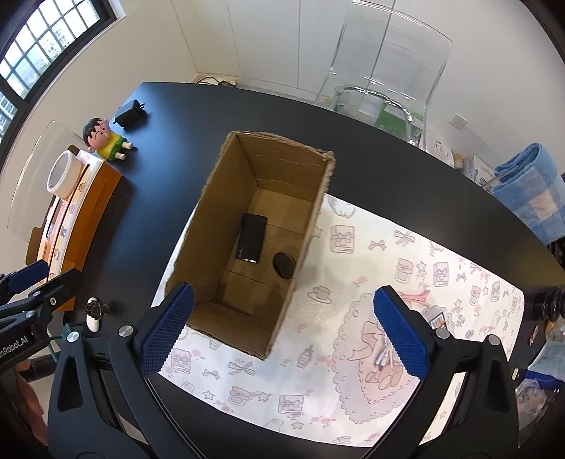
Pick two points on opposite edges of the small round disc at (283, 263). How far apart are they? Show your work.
Actual span ≈ 3.4 cm
Edge pixels: (280, 277), (286, 253)
Span in pixels = √((286 − 280)² + (277 − 253)²) = 25 px
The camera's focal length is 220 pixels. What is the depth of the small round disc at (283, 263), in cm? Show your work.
Depth = focal length × actual span ÷ span in pixels = 220 × 3.4 ÷ 25 = 29.9 cm
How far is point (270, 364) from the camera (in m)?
0.264
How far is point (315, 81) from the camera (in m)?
1.101
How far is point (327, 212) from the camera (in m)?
0.320
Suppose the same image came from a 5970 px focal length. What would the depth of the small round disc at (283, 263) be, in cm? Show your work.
Depth = focal length × actual span ÷ span in pixels = 5970 × 3.4 ÷ 25 = 811.9 cm
